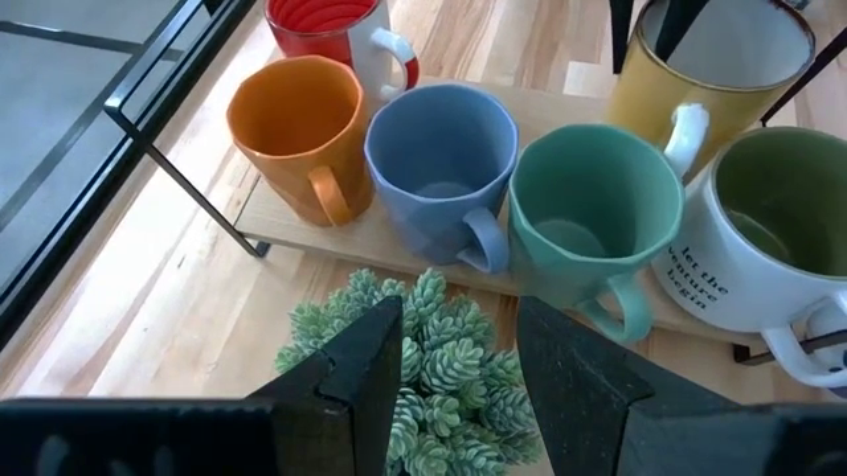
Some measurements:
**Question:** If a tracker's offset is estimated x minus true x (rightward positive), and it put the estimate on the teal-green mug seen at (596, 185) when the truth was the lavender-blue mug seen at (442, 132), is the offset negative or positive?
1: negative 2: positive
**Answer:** 2

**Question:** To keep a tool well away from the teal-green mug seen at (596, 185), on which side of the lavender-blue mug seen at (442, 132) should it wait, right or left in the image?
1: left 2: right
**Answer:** 1

